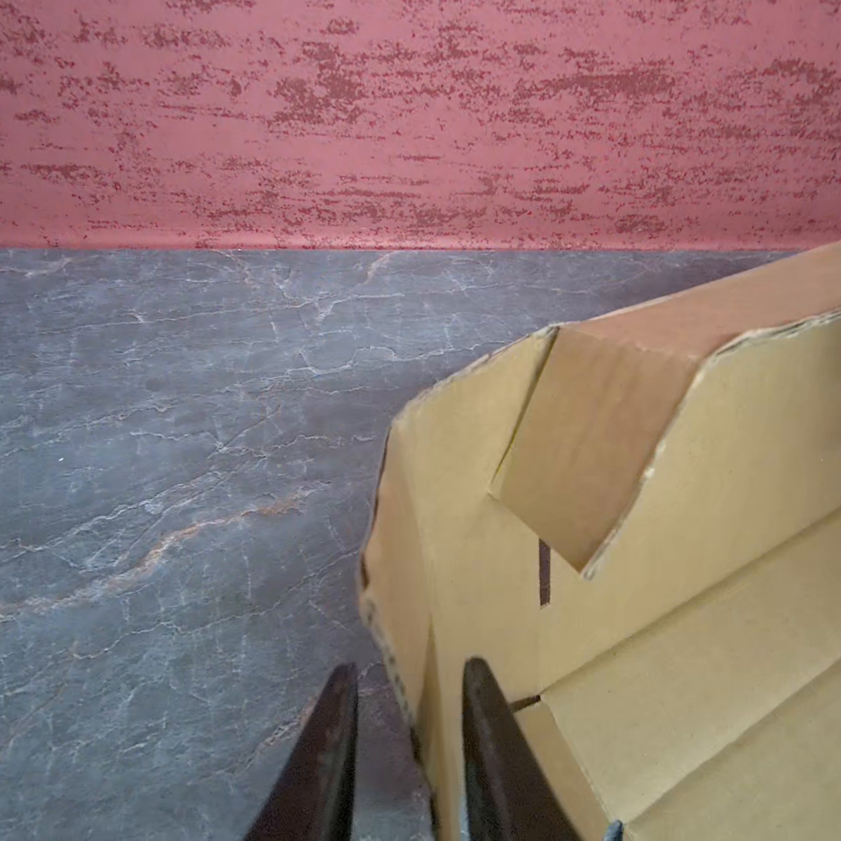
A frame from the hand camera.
Question: whats the distance gripper tips -> the cardboard located at (x=767, y=650)
(Unit: metres)
Answer: 0.215

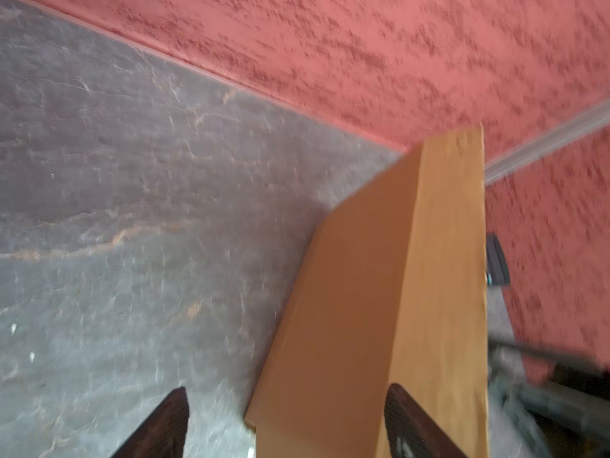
Question: whats the distance gripper tips -> the cardboard located at (x=383, y=319)
(Unit: metres)
Answer: 0.116

